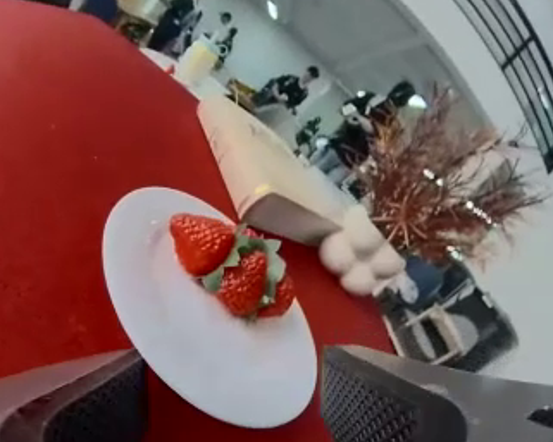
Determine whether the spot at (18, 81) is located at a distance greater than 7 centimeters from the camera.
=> Yes.
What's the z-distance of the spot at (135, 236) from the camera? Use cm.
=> About 12 centimeters.
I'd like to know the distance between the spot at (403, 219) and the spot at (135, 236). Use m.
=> About 0.26 meters.
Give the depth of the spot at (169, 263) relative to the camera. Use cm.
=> About 13 centimeters.
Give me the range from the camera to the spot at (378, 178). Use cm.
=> About 28 centimeters.
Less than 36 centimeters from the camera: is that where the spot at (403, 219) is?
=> Yes.
